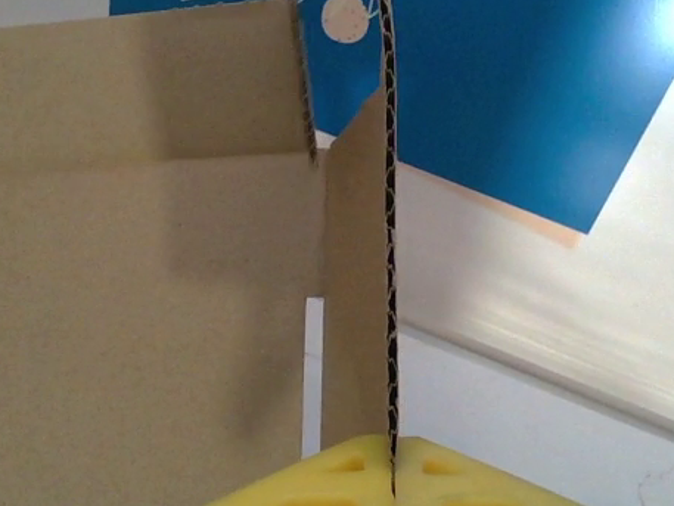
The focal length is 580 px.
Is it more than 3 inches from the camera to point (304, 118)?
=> yes
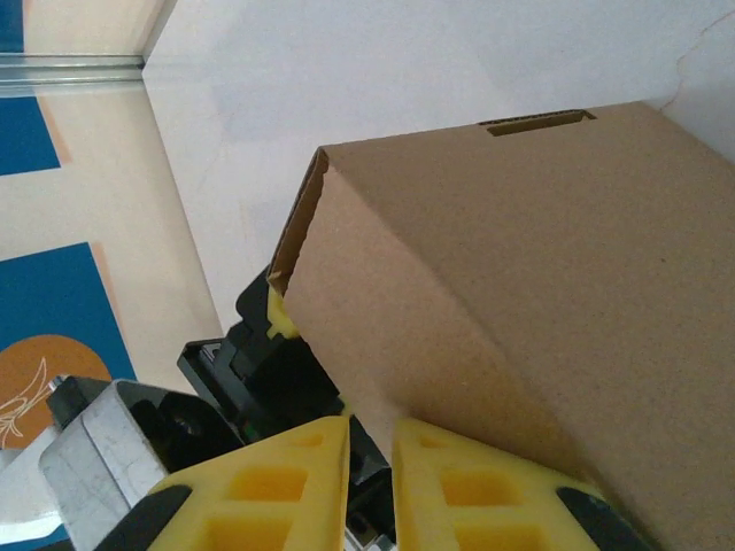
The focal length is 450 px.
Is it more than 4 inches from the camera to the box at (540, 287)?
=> no
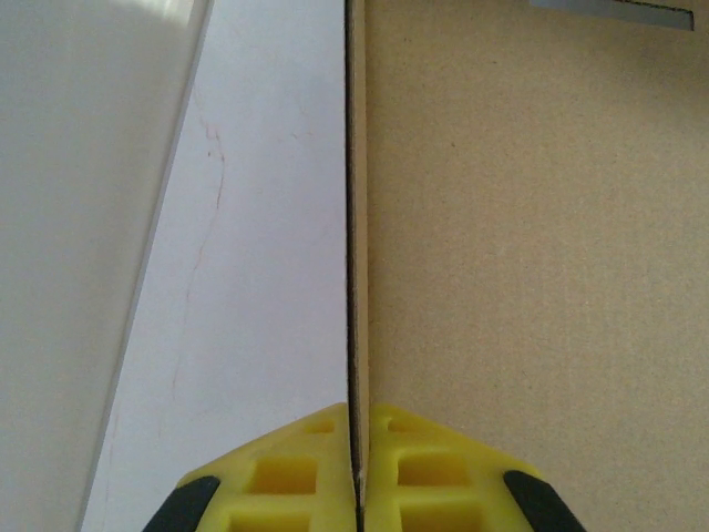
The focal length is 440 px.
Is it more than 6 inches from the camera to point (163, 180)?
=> yes
